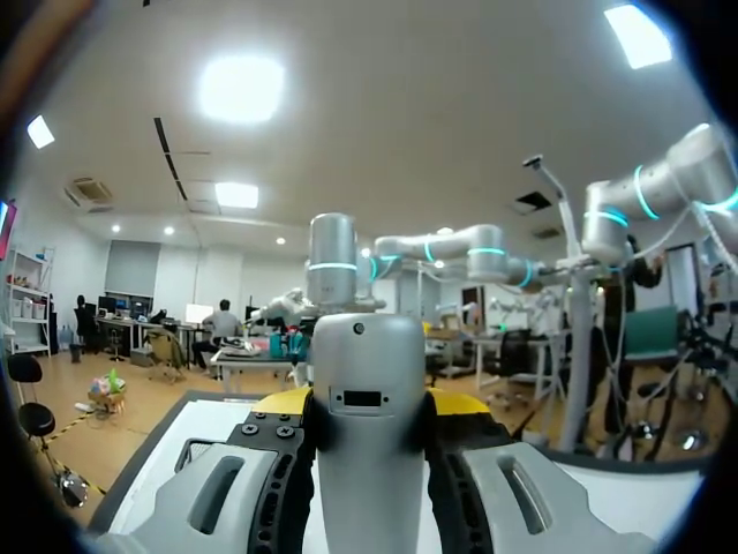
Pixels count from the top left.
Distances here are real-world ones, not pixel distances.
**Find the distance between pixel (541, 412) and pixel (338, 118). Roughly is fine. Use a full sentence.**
Taking depth into account, pixel (541, 412) and pixel (338, 118) are 3.4 m apart.

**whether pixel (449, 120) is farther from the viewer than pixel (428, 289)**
no

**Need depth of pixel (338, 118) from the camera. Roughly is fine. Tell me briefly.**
Pixel (338, 118) lies at roughly 1.7 m from the camera.

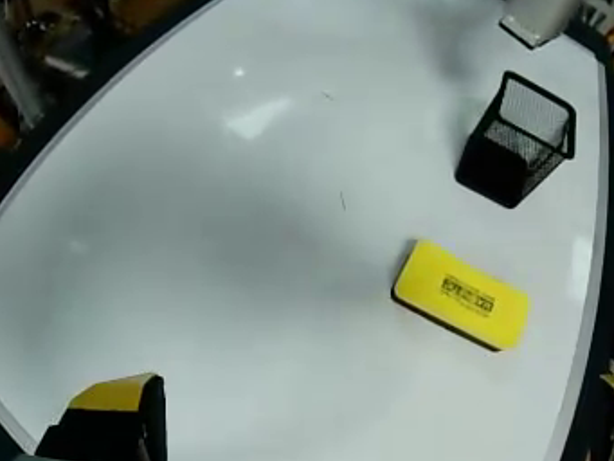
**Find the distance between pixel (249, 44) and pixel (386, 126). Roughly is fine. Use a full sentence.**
Taking depth into account, pixel (249, 44) and pixel (386, 126) are 0.2 m apart.

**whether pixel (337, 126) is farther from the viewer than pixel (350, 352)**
yes

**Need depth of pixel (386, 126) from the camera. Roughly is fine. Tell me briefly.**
Pixel (386, 126) lies at roughly 0.4 m from the camera.

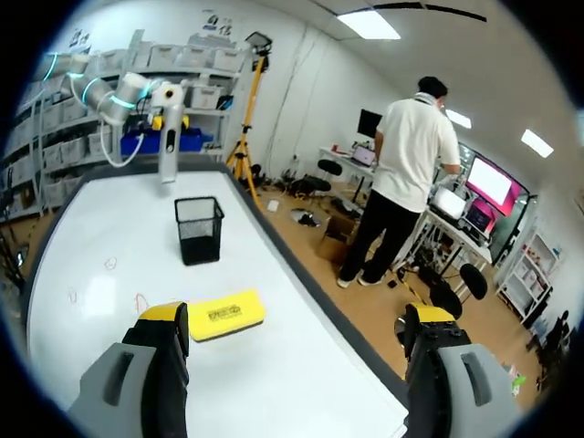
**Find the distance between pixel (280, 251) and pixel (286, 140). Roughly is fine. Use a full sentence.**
Taking depth into account, pixel (280, 251) and pixel (286, 140) are 2.7 m apart.

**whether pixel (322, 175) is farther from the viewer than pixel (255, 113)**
yes

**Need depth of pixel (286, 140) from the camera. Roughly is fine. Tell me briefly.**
Pixel (286, 140) lies at roughly 2.7 m from the camera.

